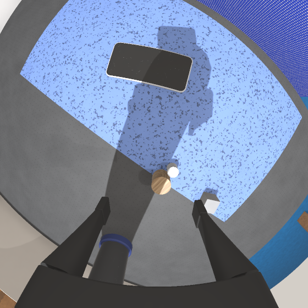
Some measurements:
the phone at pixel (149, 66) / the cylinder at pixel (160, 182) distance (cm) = 21
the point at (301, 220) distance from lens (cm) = 123
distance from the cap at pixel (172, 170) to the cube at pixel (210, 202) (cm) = 10
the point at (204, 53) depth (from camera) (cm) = 24
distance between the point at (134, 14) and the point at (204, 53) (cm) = 17
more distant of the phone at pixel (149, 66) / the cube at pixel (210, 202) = cube
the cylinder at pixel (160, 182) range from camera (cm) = 27
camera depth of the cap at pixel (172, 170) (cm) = 27
